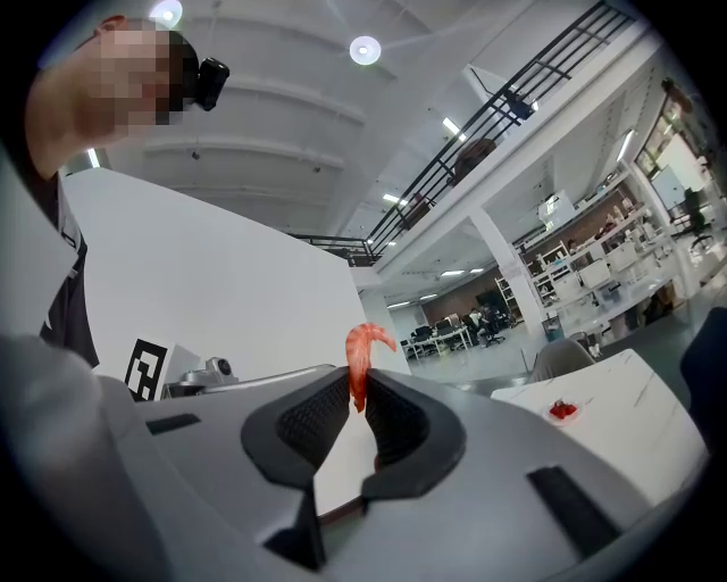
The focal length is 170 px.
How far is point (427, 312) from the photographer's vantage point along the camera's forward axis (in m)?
7.039

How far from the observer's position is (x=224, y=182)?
346.8 centimetres

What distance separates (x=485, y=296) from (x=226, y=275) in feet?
25.731

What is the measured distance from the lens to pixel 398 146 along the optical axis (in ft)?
10.965

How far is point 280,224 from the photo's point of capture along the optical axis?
5.588 meters

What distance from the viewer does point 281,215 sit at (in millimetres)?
5236

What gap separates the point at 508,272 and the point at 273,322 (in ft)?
8.676

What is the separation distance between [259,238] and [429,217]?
8.416 ft

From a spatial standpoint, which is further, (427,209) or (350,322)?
(427,209)

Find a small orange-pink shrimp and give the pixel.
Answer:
(361, 354)

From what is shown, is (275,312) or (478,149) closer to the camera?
(275,312)

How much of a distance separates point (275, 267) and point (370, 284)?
9.017 ft

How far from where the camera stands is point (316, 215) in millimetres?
5749

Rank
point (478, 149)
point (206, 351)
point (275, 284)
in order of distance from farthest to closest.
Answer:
point (478, 149) > point (275, 284) > point (206, 351)

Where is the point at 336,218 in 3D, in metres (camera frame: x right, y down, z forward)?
(-0.846, -2.356, 5.590)

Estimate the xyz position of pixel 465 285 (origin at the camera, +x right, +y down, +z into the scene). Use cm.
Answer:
(429.8, -7.8, 649.1)

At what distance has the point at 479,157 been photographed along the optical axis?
209.3 cm

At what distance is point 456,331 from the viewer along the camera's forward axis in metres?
5.451
